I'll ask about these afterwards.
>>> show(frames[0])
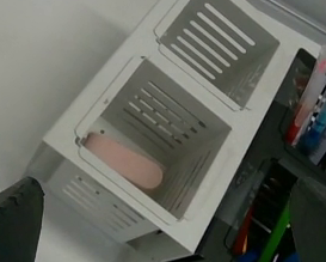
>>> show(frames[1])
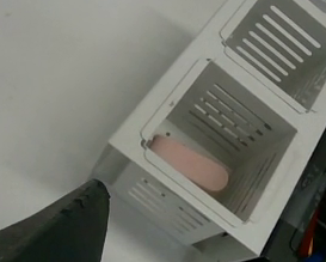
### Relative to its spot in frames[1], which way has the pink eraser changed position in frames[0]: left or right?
Left.

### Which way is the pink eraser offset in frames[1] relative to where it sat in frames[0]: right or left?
Right.

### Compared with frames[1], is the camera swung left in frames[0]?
No.

